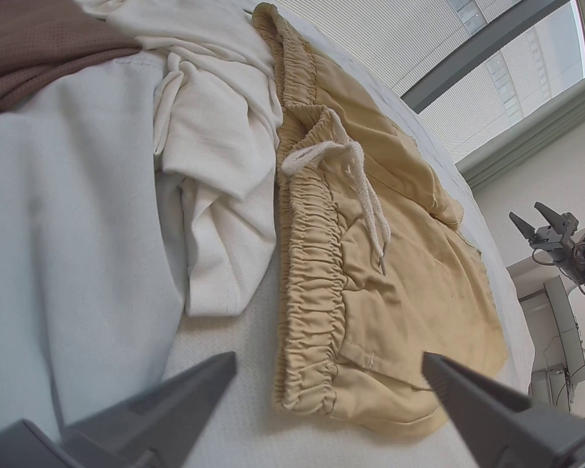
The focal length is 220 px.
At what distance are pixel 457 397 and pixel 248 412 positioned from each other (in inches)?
3.24

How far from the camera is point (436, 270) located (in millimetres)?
224

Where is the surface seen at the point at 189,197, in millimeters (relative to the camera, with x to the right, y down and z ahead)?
(-47, -17, 97)

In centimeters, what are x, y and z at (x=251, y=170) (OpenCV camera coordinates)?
(-2.0, -3.0, 10.4)

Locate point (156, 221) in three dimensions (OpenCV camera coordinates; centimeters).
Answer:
(-5.1, -0.5, 7.7)

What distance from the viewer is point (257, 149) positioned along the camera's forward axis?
0.370ft

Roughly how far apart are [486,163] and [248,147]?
2.082 metres

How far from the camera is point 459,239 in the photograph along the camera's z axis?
34.6cm

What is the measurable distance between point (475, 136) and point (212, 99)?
1980mm

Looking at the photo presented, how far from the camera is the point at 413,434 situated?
96 mm

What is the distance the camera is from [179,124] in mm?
90

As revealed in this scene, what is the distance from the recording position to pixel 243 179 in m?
0.100

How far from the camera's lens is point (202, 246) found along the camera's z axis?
87mm

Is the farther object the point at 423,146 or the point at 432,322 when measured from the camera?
the point at 423,146

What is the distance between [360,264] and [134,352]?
0.366 ft

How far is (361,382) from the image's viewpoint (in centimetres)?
9.1

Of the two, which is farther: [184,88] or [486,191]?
[486,191]

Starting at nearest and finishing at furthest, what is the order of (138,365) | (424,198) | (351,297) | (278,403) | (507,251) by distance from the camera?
(138,365) → (278,403) → (351,297) → (424,198) → (507,251)

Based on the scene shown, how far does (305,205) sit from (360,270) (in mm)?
47

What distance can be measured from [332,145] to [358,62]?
0.958 m

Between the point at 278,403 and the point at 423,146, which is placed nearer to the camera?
the point at 278,403

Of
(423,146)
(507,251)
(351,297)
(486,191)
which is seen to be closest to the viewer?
(351,297)

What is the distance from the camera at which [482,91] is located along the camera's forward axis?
98.2 cm
